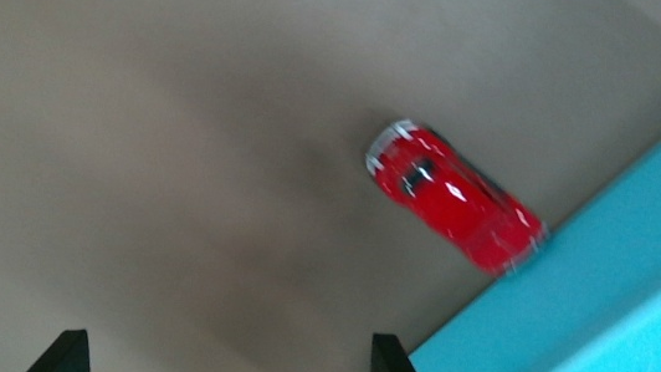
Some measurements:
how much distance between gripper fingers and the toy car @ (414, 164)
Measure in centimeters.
16.4 cm

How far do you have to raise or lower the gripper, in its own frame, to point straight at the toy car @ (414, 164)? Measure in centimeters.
4.9 cm up

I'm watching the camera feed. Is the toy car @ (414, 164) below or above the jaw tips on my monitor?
above

